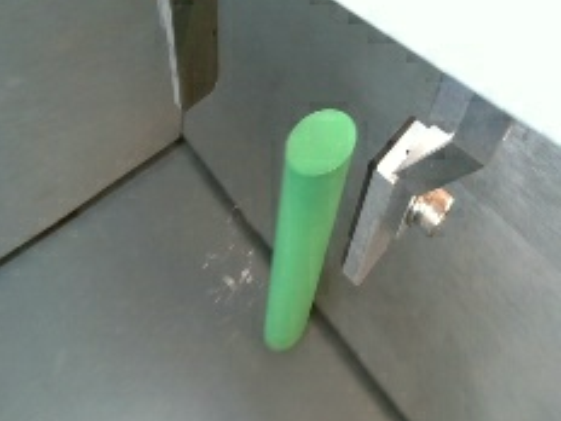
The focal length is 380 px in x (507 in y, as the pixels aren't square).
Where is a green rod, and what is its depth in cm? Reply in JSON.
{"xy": [320, 151], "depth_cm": 18.6}
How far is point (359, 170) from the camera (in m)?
0.292
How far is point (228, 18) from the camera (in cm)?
36.4
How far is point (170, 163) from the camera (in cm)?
38.4
